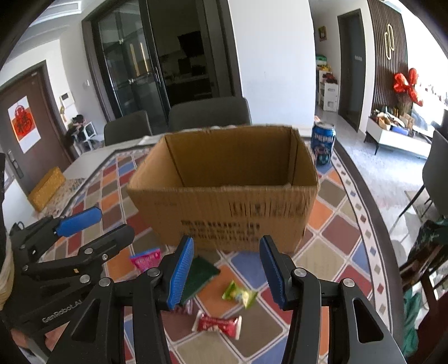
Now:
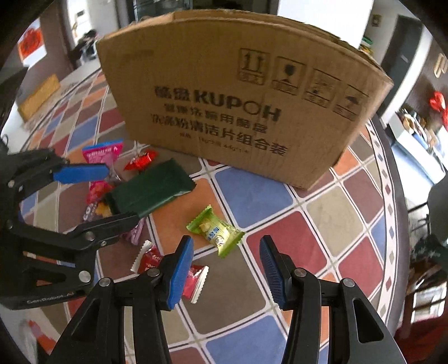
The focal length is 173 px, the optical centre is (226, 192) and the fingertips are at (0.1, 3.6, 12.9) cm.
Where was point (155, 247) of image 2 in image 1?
[204, 312]
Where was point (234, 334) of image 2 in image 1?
[267, 353]
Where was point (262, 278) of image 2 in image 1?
[277, 315]
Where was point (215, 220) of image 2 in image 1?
[239, 289]
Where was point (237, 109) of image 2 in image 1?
[235, 227]
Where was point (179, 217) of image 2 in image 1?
[215, 292]
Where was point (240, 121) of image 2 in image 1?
[238, 232]
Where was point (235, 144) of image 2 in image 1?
[239, 241]
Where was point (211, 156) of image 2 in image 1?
[225, 249]
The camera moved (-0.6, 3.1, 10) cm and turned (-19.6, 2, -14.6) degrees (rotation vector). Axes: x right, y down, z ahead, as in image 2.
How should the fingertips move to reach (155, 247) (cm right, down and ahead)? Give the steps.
Same point in image 1: (204, 312)
Lens distortion: too large to triangulate
Depth by eye ≈ 13.7 cm
Right of the camera ≈ -6.2 cm
Down from the camera ≈ 4.8 cm
Offset = (right, down, depth) − fingertips = (-6.2, 4.8, 13.7) − (0.1, 3.6, 12.9) = (-6.3, 1.2, 0.8) cm
Would the fingertips close on that exact spot? no
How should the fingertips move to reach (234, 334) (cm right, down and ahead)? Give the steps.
Same point in image 1: (267, 353)
Lens distortion: too large to triangulate
Depth by eye ≈ 11.4 cm
Right of the camera ≈ 0.7 cm
Down from the camera ≈ 12.5 cm
Offset = (right, down, depth) − fingertips = (0.7, 12.5, 11.4) − (0.1, 3.6, 12.9) = (0.6, 8.9, -1.5) cm
Would the fingertips close on that exact spot? no
